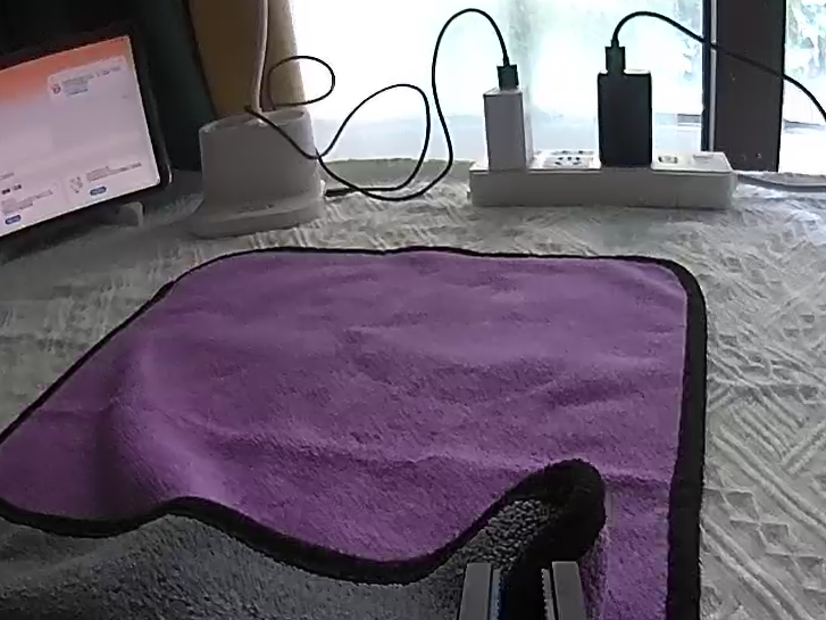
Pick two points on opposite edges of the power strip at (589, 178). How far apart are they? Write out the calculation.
Actual size ≈ 18.9 cm
Opposite edges: (469, 177), (734, 181)
Size in the image = √((734 - 469)² + (181 - 177)²) = 265 px
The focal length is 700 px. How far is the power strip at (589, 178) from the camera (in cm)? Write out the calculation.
Depth = focal length · actual size / size in the image = 700 · 18.9 / 265 = 49.9 cm
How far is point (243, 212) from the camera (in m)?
0.480
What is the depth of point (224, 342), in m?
0.316
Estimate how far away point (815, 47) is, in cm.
57.3
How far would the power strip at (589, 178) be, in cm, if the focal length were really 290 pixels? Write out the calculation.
Depth = focal length · actual size / size in the image = 290 · 18.9 / 265 = 20.7 cm
